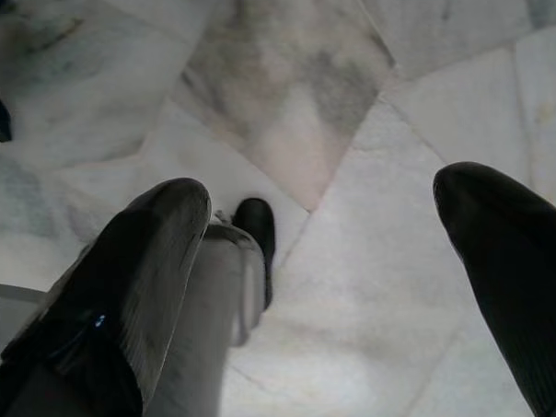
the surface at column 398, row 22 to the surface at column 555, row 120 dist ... 31.4 cm
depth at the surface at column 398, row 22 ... 60.7 cm
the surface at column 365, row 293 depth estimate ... 64.2 cm
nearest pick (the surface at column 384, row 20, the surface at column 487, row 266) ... The surface at column 487, row 266
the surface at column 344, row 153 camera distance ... 62.3 cm
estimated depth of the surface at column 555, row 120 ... 61.7 cm
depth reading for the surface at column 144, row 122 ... 62.2 cm
